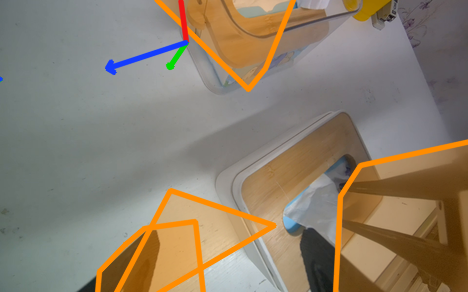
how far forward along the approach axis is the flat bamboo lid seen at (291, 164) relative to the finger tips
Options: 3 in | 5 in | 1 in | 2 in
3 in

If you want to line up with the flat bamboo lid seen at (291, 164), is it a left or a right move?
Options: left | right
right

